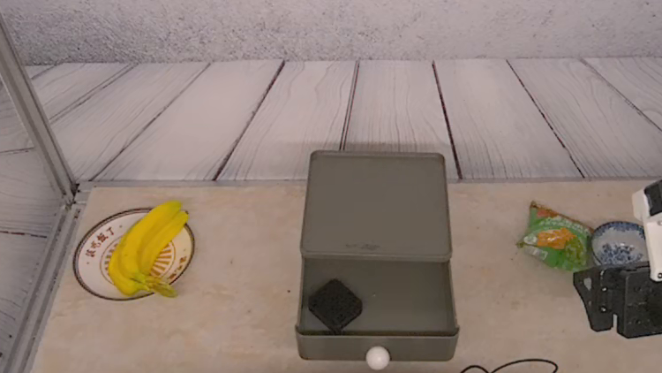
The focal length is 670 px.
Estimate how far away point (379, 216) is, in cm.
89.9
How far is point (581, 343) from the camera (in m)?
1.024
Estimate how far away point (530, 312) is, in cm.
106.1
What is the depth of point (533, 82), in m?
1.114
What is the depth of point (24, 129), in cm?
113.4
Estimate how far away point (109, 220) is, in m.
1.162
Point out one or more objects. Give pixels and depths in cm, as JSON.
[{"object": "yellow toy banana bunch", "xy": [133, 265], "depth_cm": 105.1}, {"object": "green snack packet", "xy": [563, 241], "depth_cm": 108.9}]
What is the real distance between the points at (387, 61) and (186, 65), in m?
0.327
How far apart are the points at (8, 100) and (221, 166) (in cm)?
36.8
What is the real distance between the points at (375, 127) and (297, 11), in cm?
25.7
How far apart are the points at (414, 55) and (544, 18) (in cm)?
20.6
